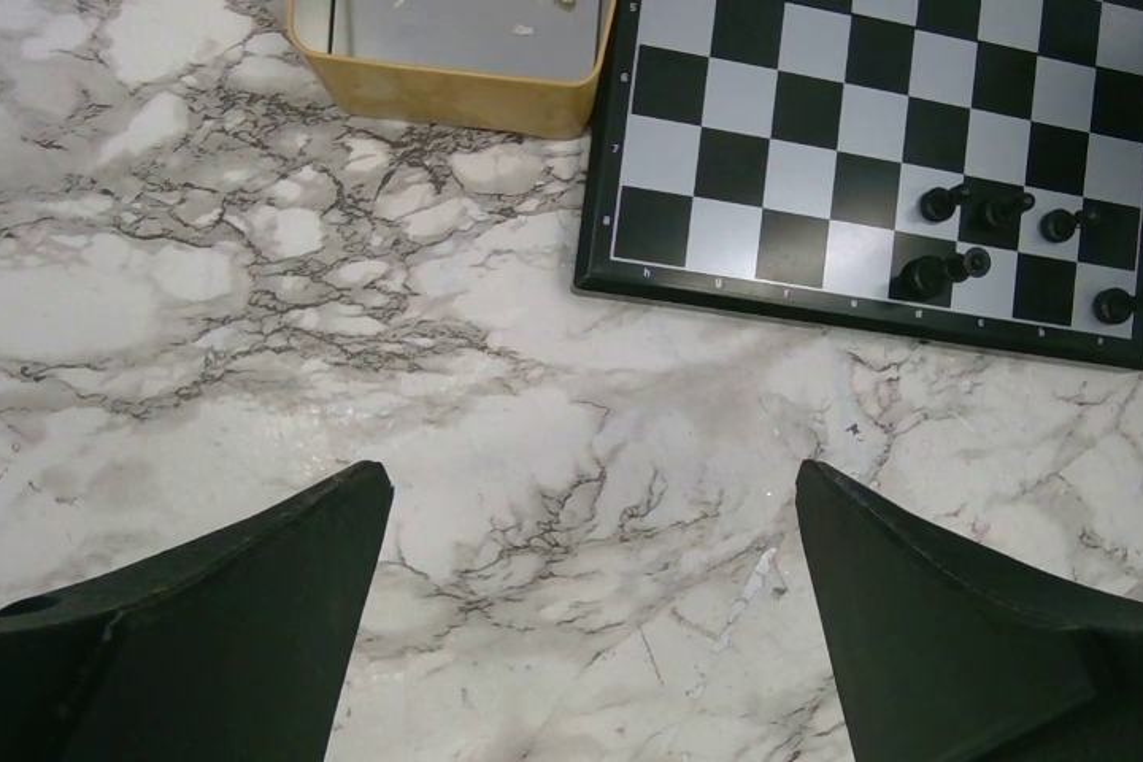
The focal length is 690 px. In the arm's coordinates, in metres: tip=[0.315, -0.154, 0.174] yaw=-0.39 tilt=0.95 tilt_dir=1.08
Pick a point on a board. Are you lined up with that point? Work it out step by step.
Board: pixel (792, 111)
Going straight down, the gripper lands at: (557, 456)
Offset right in the picture ≈ 0.104 m
Offset up in the picture ≈ 0.153 m
Picture right, in the arm's axes = (cos(yaw), sin(yaw)) = (cos(-0.39), sin(-0.39)) = (0.925, -0.380)
Picture up, in the arm's axes = (-sin(yaw), cos(yaw)) = (0.380, 0.925)
Move = offset right × picture right + offset up × picture up = 0.104 × (0.925, -0.380) + 0.153 × (0.380, 0.925) = (0.154, 0.102) m
Goal = tip + move = (0.315, -0.154) + (0.154, 0.102) = (0.469, -0.052) m
Distance to move = √(0.154² + 0.102²) = 0.185 m
Lined up (within 0.02 m)? 0.185 ≥ 0.02, so no
